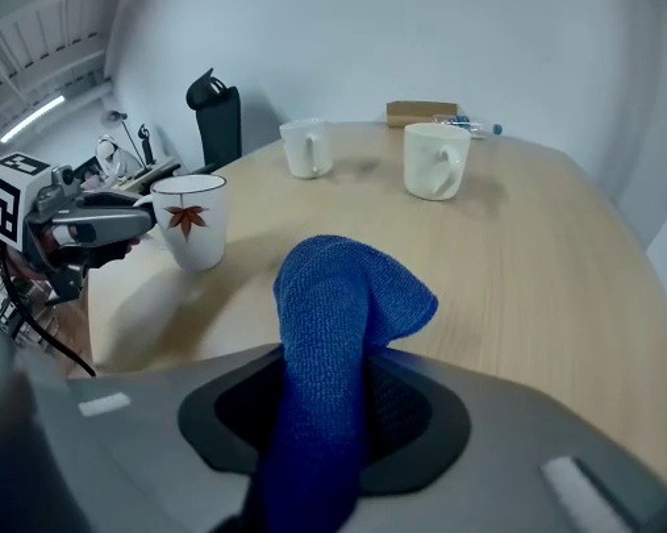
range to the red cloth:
Red cloth not visible
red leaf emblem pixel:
(184, 216)
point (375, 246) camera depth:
0.206 m
